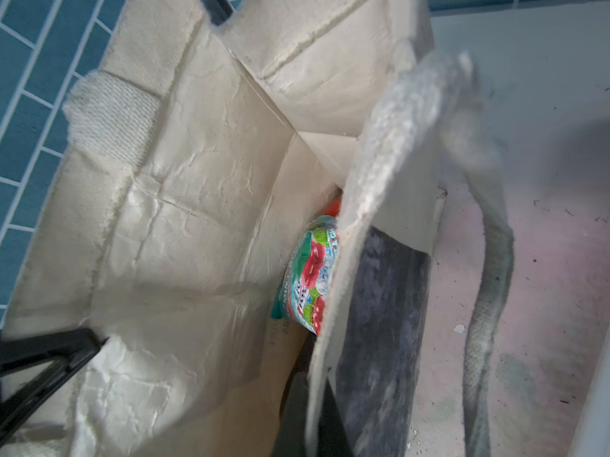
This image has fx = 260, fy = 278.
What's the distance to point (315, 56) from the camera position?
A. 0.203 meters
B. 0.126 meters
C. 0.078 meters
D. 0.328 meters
B. 0.126 meters
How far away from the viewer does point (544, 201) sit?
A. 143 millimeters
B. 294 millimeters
B. 294 millimeters
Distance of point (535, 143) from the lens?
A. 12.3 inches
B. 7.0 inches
A. 12.3 inches
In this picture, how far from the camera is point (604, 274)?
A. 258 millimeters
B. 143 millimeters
A. 258 millimeters
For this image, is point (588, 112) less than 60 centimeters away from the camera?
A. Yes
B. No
A. Yes
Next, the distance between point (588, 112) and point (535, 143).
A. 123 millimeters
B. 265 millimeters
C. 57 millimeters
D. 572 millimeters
C. 57 millimeters
